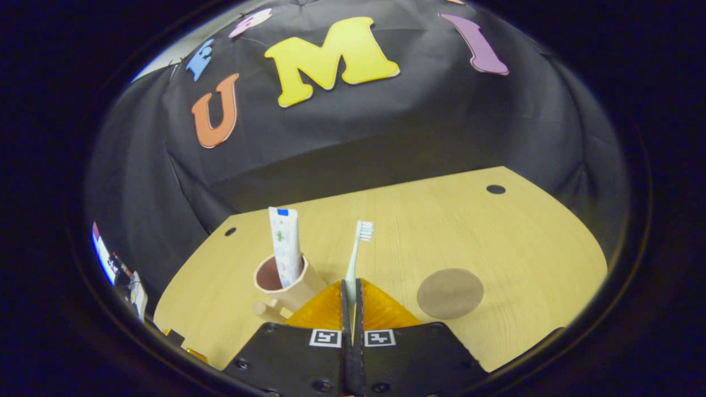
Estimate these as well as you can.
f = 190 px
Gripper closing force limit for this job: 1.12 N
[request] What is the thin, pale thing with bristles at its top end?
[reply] A toothbrush.
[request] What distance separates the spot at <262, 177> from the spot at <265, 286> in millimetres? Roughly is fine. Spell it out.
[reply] Five hundred seven millimetres.
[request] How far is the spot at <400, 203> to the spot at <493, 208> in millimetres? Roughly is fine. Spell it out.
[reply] Two hundred thirty-eight millimetres.
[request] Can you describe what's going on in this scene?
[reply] A gripper with orange-yellow fingers is holding a toothbrush over a light wooden table. Beside it is a mug with a tube standing in it, and a flat round brown disc lies on the other side. Behind the table hangs a dark cloth decorated with big colourful letters.
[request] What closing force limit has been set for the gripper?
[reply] 1.12 N
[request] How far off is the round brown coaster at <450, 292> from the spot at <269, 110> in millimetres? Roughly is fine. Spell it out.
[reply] Six hundred eighty-three millimetres.
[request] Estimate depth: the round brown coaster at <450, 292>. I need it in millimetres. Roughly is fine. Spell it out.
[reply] One hundred ninety-two millimetres.
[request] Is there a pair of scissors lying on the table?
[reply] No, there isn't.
